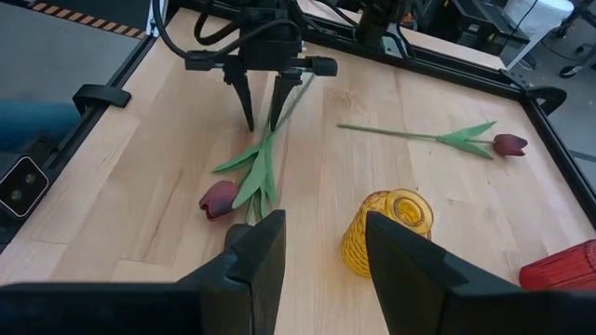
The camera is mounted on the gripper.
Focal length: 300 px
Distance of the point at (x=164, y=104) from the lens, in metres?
Roughly 0.400 metres
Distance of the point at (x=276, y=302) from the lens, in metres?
Roughly 0.084 metres
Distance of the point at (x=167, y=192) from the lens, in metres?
Roughly 0.327 metres
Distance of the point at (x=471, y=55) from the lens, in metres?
Roughly 0.727 metres
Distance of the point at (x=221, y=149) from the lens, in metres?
Roughly 0.379 metres
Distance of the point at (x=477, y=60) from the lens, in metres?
Roughly 0.718 metres
